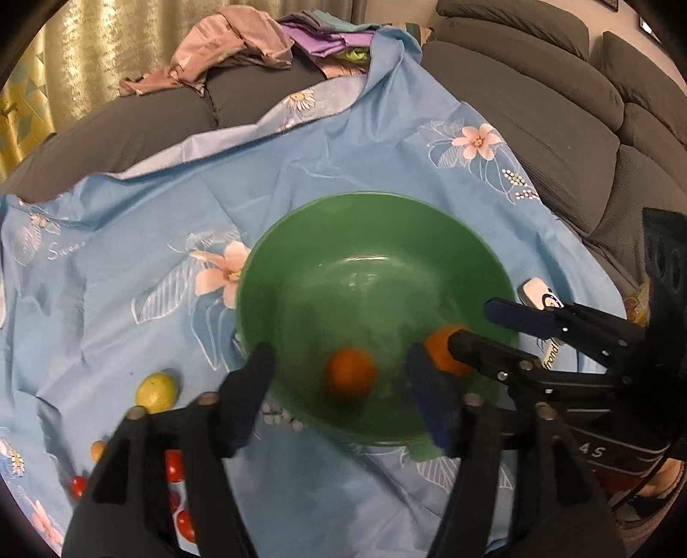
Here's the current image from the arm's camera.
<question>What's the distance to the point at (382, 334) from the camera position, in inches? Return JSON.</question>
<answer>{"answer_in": 9.4}</answer>
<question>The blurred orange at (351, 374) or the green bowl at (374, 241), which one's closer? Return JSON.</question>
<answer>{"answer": "blurred orange"}</answer>
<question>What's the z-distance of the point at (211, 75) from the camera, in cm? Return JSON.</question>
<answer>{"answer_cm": 36.1}</answer>
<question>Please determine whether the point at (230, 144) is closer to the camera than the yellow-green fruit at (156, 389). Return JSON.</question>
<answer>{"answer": false}</answer>
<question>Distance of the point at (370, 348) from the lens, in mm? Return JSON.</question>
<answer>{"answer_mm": 228}</answer>
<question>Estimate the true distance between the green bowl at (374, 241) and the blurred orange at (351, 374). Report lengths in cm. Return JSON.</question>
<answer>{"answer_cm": 14.4}</answer>
